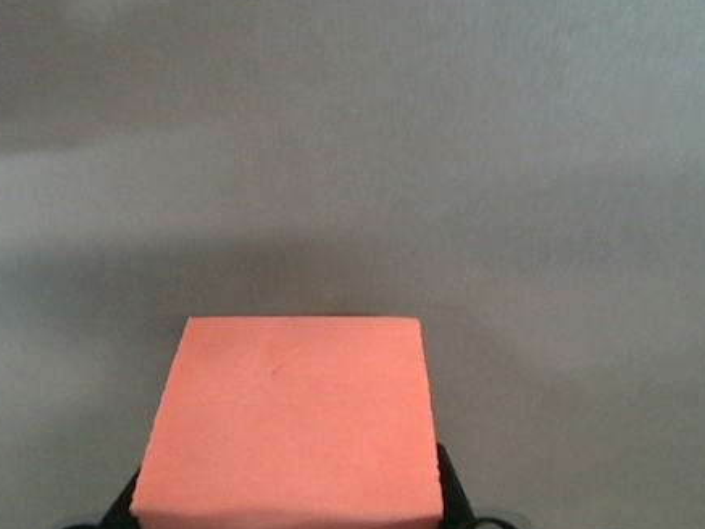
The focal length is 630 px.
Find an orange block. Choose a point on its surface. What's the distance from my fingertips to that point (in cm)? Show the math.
Where the fingertips would meet: pixel (300, 468), depth ≈ 16.4 cm
Orange block: pixel (289, 495), depth ≈ 12.2 cm
Ahead = object depth − fingertip depth = 12.2 − 16.4 = -4.2 cm
Right of the fingertips ≈ 0.1 cm
Down from the fingertips ≈ -1.0 cm
Distance = √(ahead² + right² + down²) = √((-4.2)² + 0.1² + (-1.0)²) = 4.3 cm
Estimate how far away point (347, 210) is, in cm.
18.8
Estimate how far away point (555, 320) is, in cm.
19.0
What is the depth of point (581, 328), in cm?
19.0
